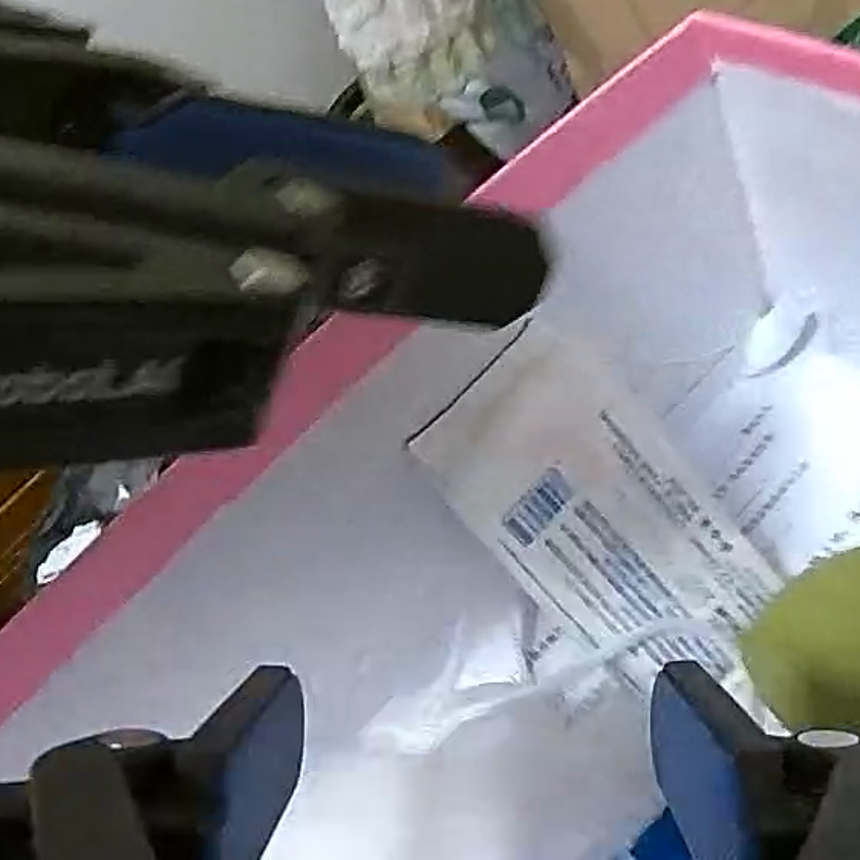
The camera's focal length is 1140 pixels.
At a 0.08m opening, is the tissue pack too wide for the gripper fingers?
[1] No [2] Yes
1
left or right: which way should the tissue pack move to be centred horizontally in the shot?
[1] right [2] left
2
